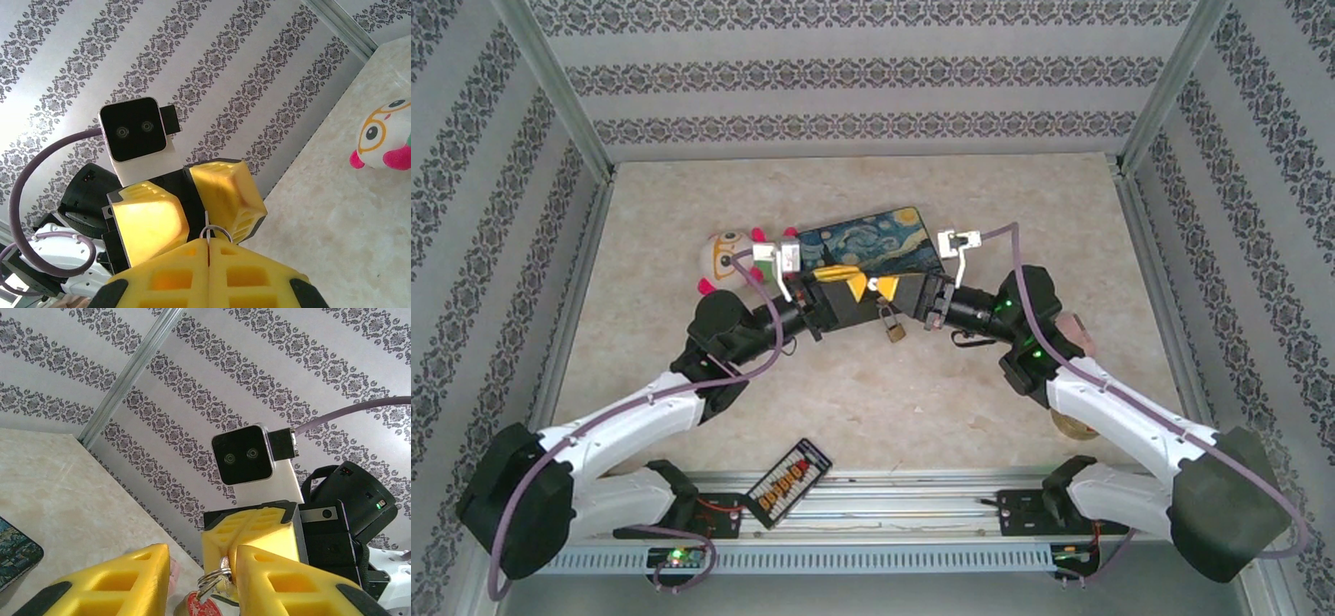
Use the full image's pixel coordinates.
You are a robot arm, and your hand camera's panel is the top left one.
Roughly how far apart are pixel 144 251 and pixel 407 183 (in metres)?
0.428

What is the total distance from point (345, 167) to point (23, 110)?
78.1cm

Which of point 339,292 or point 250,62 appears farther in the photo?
point 250,62

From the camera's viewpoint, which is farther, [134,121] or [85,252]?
[85,252]

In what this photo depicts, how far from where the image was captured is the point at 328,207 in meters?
0.488

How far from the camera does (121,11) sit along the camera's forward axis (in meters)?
0.643

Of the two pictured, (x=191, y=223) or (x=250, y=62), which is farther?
(x=250, y=62)

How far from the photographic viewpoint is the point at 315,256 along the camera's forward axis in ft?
1.451

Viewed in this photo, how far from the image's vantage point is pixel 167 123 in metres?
0.195

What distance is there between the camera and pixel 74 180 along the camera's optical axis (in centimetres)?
23.7

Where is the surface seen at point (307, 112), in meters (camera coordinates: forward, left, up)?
(0.759, -0.308, 0.133)

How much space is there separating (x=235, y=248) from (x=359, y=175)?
0.478 meters

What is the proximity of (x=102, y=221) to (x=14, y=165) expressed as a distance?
584mm

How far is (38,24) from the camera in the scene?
62.0 cm

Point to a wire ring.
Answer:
[216,228]

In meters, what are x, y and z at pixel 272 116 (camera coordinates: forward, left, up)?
(0.747, -0.198, 0.117)

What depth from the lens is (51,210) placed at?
69.8 cm

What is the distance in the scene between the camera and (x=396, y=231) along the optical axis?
1.147 ft

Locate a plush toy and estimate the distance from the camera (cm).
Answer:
(384,136), 37.8 cm
